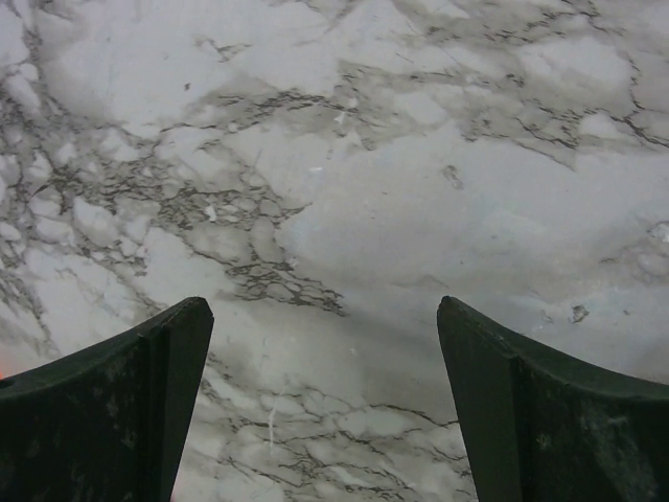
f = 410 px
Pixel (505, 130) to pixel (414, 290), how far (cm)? Best guess: 8.2 centimeters.
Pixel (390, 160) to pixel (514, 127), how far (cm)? Best guess: 5.6 centimeters.
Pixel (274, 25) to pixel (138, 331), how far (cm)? Best guess: 17.3 centimeters.
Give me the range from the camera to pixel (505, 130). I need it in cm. It's roughly 17.9 centimeters from the lens.
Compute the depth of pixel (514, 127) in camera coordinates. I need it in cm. It's about 17.8 centimeters away.
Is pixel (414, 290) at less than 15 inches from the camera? yes
